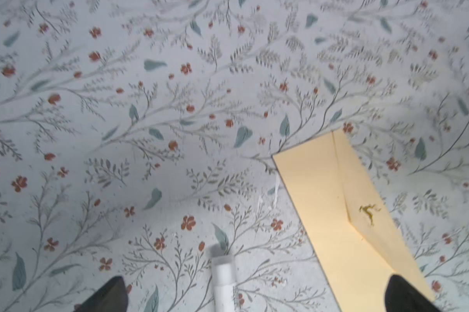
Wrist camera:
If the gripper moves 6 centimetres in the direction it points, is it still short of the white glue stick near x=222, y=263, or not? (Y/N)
Y
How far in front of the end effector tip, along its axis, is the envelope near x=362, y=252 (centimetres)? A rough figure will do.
Approx. 16 centimetres
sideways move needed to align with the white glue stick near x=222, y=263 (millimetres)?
32 millimetres to the left
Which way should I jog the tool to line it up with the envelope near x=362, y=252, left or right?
Right
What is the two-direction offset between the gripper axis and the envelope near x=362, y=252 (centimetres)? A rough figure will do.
13 centimetres to the right and 16 centimetres down
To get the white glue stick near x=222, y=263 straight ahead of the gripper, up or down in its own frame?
Down
